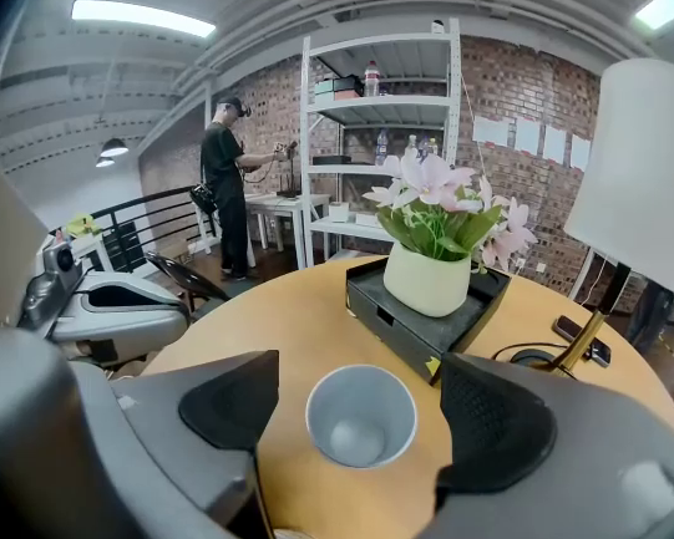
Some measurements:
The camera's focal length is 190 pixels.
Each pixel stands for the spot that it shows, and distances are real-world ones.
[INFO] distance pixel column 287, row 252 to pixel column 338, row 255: 90.2 cm
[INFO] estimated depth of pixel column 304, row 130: 108.7 cm
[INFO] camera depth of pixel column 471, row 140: 109.3 cm
